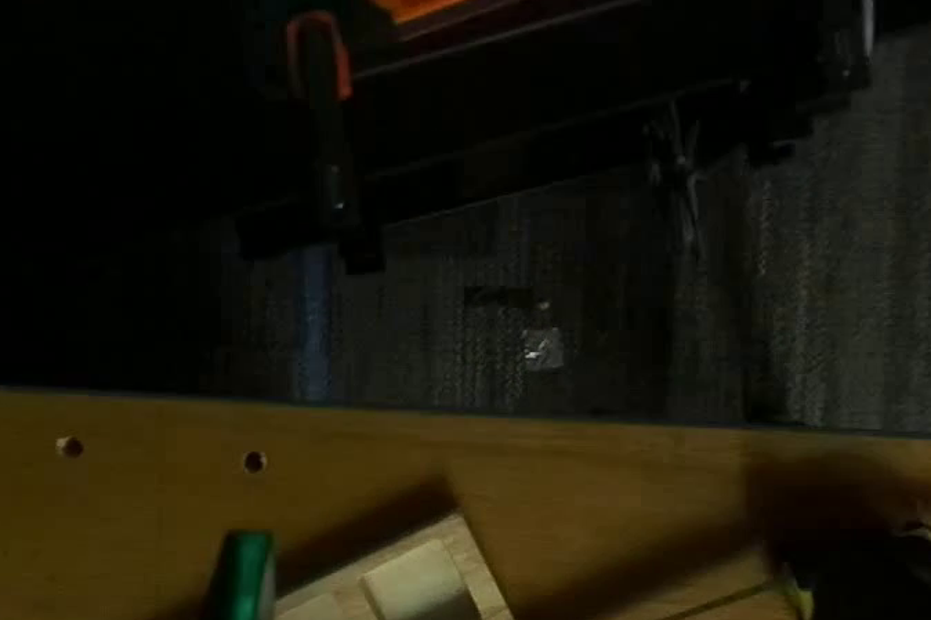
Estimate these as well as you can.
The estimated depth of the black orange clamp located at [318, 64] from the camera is 483 mm.
